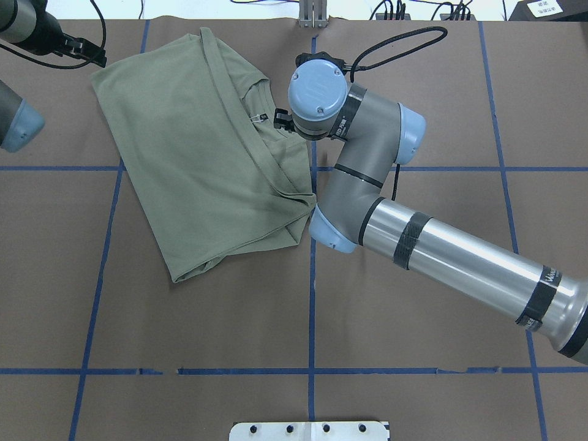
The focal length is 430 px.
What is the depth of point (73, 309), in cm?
79.0
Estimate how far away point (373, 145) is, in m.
0.579
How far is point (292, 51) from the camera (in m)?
1.011
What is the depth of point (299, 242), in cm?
83.6
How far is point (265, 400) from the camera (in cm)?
73.8
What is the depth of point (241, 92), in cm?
96.3
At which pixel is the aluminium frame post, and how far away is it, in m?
(312, 13), 0.991 m
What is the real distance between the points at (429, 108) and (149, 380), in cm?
78.4
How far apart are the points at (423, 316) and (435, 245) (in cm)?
30.1
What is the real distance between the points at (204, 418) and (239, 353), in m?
0.117
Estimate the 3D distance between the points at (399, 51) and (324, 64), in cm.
54.5
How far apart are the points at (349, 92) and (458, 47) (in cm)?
58.6
